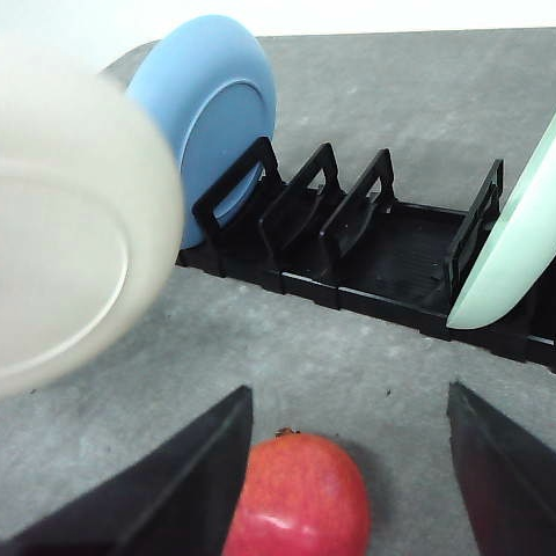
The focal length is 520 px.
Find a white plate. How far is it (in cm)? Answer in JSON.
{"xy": [77, 205], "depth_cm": 25.5}
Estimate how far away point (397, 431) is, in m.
0.331
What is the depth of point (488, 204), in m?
0.372
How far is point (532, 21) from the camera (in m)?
0.655
